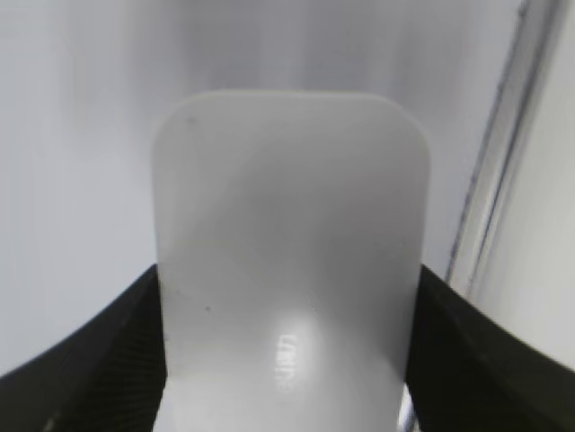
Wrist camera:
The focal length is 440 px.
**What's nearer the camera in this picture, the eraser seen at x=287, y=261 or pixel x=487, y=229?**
The eraser seen at x=287, y=261.

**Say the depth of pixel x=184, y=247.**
About 10.6 centimetres.

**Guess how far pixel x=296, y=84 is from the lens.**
About 18.6 centimetres.

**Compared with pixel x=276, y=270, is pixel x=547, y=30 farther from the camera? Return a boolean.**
True

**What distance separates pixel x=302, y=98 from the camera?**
About 9.6 centimetres.

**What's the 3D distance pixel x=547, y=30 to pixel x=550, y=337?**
About 16.5 centimetres.

